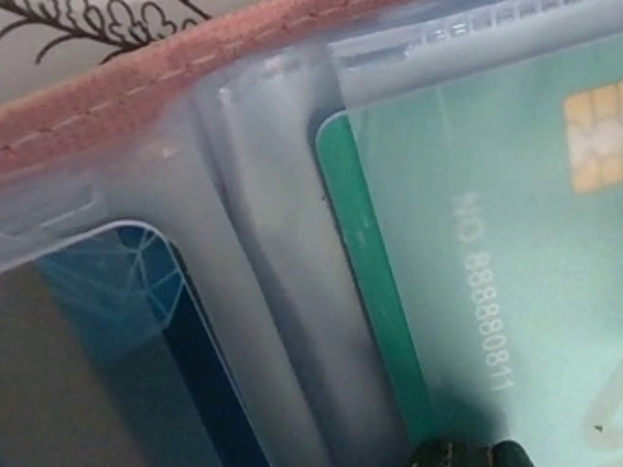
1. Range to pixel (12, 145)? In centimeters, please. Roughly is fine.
Around 7 cm
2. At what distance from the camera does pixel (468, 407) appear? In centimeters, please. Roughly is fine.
Around 9 cm
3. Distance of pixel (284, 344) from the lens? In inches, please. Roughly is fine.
Around 3 in
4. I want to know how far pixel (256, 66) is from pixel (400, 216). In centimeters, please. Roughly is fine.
Around 2 cm
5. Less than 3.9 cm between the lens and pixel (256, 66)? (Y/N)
N
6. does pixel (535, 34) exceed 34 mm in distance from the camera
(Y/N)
Y
